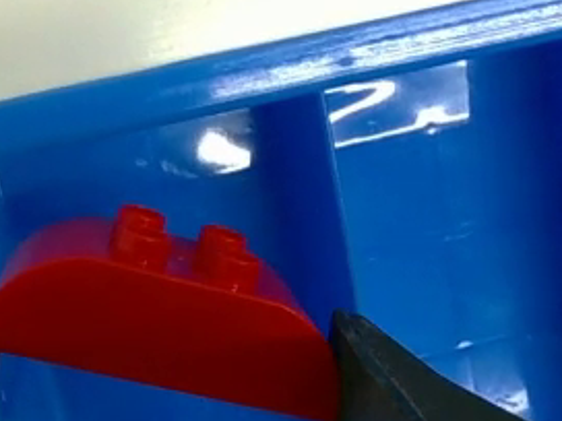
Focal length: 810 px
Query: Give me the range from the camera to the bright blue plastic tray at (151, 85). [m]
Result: 0.145
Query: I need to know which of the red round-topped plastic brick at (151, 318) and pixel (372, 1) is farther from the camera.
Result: pixel (372, 1)
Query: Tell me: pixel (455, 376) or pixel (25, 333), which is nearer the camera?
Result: pixel (25, 333)
